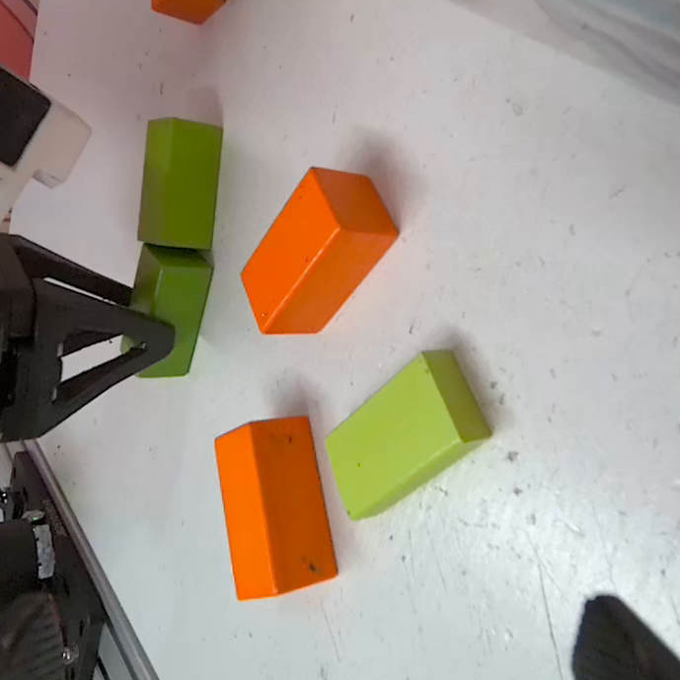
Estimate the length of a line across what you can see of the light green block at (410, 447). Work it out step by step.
Actual span ≈ 3.2 cm
Edge pixels: (373, 395), (431, 477)
Apparent span = √((431 − 373)² + (477 − 395)²) = 100 px
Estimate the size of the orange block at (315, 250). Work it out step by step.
Actual span ≈ 6.8 cm
Edge pixels: (257, 323), (371, 181)
Apparent span = √((371 − 257)² + (323 − 181)²) = 182 px
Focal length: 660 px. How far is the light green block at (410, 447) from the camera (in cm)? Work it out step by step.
Distance from the camera = focal length × actual span / apparent span = 660 × 3.2 / 100 = 21.1 cm
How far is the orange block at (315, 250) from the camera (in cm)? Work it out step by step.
Distance from the camera = focal length × actual span / apparent span = 660 × 6.8 / 182 = 24.7 cm
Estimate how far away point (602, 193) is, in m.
0.19
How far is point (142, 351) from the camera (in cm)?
33.3
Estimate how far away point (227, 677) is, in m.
0.32
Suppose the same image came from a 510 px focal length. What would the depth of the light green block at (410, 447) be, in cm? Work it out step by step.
Distance from the camera = focal length × actual span / apparent span = 510 × 3.2 / 100 = 16.3 cm
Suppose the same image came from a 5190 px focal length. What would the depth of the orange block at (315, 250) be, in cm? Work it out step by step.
Distance from the camera = focal length × actual span / apparent span = 5190 × 6.8 / 182 = 193.9 cm
